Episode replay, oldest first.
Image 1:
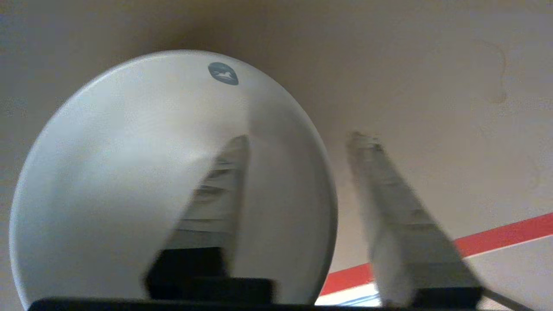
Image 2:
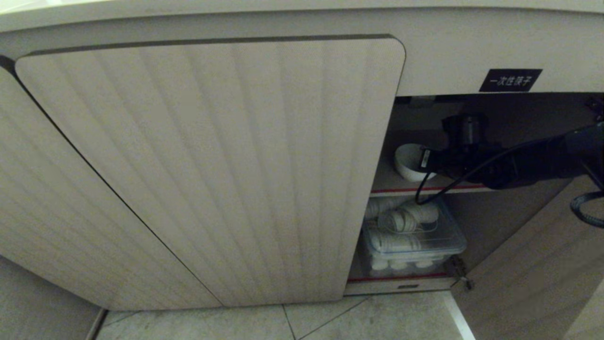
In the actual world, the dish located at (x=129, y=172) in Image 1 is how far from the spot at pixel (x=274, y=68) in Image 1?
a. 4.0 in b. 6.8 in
a. 4.0 in
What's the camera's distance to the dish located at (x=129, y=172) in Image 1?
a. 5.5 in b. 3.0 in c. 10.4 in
a. 5.5 in
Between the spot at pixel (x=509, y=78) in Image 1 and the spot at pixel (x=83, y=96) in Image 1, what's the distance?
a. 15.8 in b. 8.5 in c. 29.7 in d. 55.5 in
b. 8.5 in
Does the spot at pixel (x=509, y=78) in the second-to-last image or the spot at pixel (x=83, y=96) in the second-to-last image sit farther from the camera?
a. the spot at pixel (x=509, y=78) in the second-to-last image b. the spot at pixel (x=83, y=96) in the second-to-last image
a. the spot at pixel (x=509, y=78) in the second-to-last image
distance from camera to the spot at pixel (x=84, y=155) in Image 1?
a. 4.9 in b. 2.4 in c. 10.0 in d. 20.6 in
a. 4.9 in
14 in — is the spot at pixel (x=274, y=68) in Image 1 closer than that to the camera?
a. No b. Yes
b. Yes
